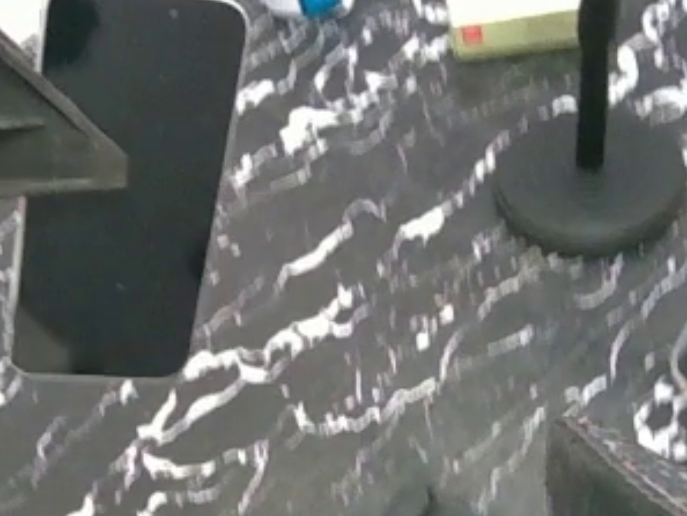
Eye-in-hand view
<question>Which object has the greater depth, pixel (82, 5) or pixel (549, 325)?</question>
<answer>pixel (549, 325)</answer>
<question>Could you check which is nearer to the camera, pixel (56, 158) or pixel (375, 461)?</question>
<answer>pixel (56, 158)</answer>
<question>How much further from the camera does pixel (237, 440) appear to be than pixel (126, 232) in inches? Roughly is fine. Digits only.</question>
<answer>7</answer>
<question>How far does pixel (399, 461) lie from the point of view of this shot in inches? Roughly is fine. Digits only.</question>
<answer>21</answer>
